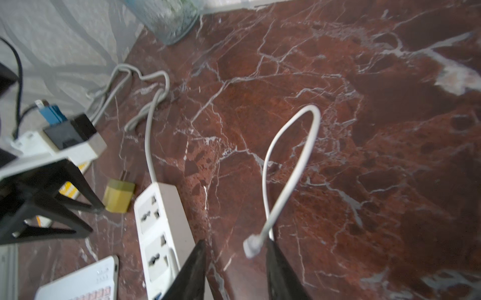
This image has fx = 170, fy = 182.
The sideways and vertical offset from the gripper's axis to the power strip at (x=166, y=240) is 0.07 m to the left and 0.07 m down.
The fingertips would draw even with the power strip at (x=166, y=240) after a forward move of 0.06 m.
